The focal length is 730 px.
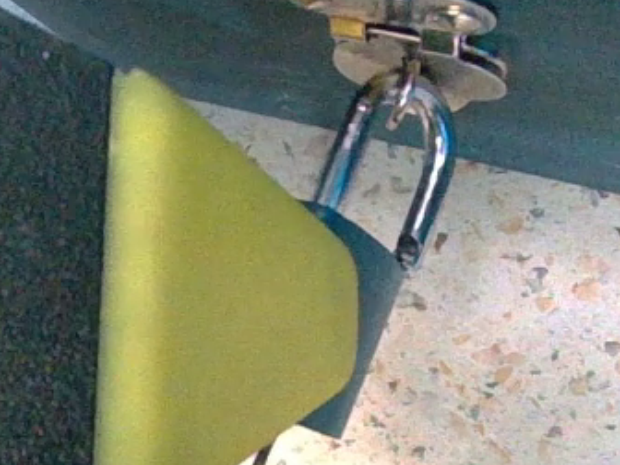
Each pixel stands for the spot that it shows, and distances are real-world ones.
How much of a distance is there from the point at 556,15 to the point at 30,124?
0.050m

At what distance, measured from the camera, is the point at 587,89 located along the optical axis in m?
0.088

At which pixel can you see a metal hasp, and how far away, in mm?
(392, 11), 77 mm

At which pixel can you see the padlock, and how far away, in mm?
(368, 305), 83 mm

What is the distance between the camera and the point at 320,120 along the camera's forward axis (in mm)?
139

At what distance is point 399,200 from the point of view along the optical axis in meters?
0.138

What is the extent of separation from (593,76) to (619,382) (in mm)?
59

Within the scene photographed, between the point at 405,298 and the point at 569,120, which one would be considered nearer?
the point at 569,120

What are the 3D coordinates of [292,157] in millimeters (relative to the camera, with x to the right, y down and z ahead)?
(-4, -15, 146)

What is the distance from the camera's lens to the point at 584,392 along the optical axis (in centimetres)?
12.3

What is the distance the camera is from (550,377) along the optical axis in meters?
0.125

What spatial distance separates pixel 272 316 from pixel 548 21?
1.54 inches

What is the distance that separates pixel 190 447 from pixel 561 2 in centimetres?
5.1

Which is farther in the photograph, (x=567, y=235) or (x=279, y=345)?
(x=567, y=235)

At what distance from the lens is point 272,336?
6.5cm

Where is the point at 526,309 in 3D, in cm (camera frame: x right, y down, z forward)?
(3.7, 1.3, 12.8)

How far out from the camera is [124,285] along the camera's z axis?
5.0cm

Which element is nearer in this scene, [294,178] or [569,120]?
[569,120]

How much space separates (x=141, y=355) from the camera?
51 mm
